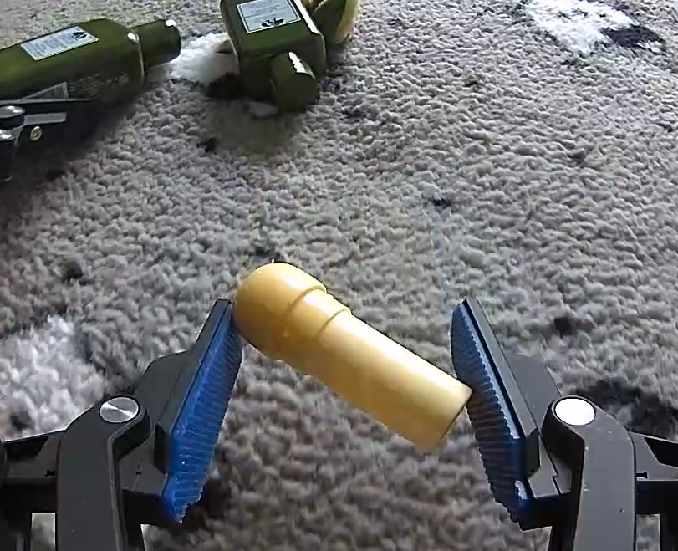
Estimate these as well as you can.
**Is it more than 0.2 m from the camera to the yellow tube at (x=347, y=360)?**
nope

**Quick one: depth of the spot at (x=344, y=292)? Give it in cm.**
16

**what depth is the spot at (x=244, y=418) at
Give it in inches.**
5

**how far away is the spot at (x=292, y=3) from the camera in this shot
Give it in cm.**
23

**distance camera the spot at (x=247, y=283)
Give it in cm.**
12

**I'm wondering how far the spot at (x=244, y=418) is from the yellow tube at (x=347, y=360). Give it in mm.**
48

